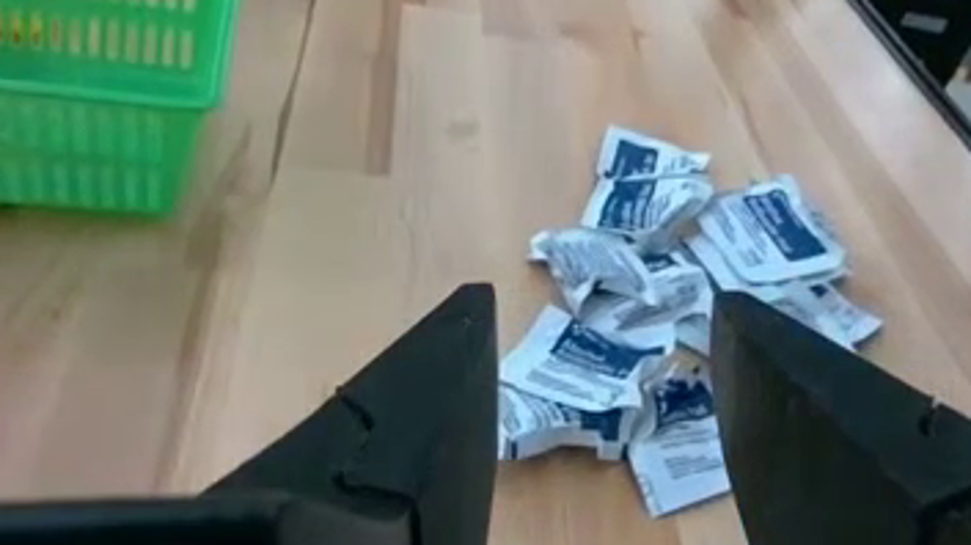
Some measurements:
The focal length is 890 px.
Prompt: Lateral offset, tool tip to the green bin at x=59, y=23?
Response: 8.1 inches left

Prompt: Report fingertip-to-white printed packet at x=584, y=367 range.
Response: 7.6 inches

